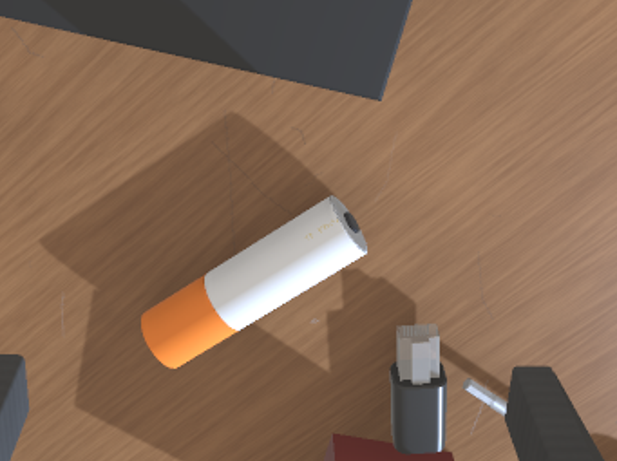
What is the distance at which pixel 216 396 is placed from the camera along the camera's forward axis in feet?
0.94

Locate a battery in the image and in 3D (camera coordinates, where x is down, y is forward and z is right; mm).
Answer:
(254, 282), at (14, 246, -15)

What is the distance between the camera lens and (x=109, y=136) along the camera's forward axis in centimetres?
24.1

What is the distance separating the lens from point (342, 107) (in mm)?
240

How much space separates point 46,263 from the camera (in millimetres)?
260

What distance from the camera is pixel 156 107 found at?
0.781ft

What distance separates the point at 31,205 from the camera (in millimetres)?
251

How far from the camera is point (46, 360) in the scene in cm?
27.7

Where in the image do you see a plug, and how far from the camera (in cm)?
[418, 391], 27.1 cm
